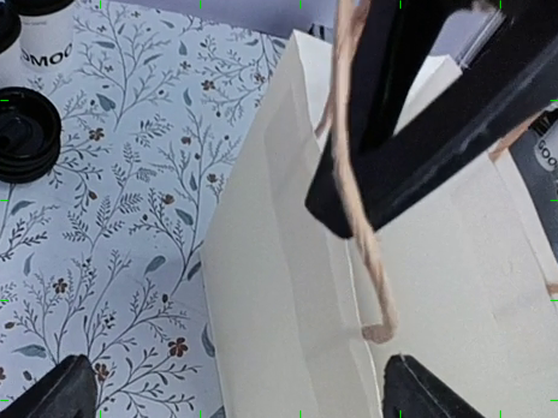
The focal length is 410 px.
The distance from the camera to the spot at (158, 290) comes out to thirty-seven centimetres.
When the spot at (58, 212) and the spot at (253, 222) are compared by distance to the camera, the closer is the spot at (253, 222).
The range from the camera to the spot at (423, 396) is eight centimetres.
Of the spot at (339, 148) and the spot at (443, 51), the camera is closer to the spot at (339, 148).
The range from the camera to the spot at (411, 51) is eight centimetres.
